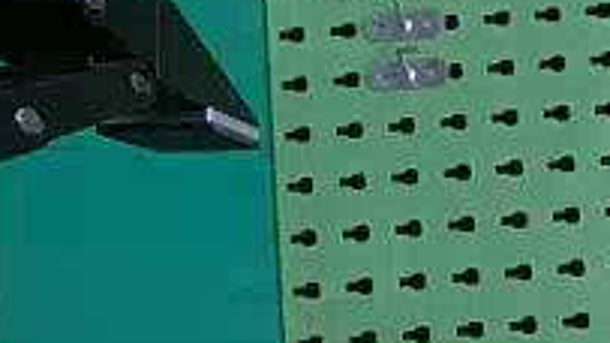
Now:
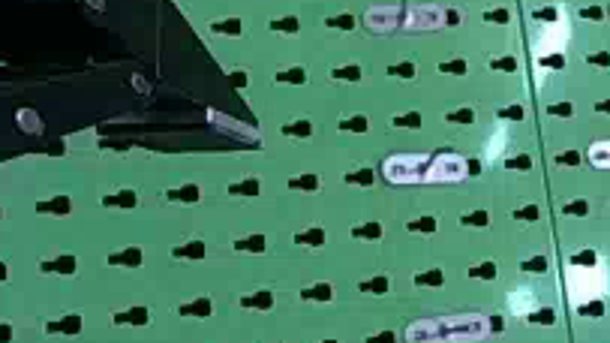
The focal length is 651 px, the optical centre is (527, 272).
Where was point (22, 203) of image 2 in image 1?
[330, 178]
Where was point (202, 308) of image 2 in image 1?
[470, 276]
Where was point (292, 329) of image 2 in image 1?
[546, 302]
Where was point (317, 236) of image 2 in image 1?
[571, 215]
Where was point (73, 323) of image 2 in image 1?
[365, 283]
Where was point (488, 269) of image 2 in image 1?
out of view
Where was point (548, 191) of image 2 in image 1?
out of view
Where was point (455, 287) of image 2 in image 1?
out of view
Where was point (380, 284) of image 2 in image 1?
out of view
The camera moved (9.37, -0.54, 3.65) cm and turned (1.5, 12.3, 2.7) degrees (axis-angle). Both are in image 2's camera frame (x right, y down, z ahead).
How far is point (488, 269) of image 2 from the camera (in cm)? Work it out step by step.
Match in image 1: out of view, so can't triangulate
Depth by eye ≈ 60.6 cm
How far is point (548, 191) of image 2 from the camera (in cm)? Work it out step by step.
Match in image 1: out of view, so can't triangulate
Depth by eye ≈ 61.4 cm
